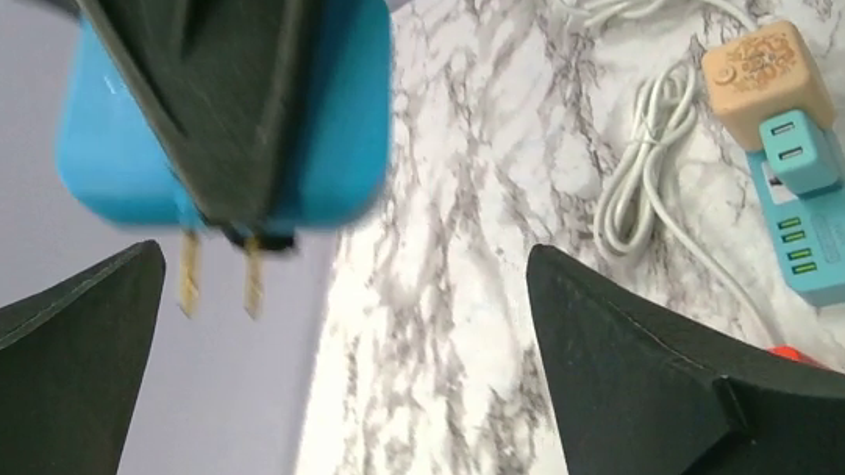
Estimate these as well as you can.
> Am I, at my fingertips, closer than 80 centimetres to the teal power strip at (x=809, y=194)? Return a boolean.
True
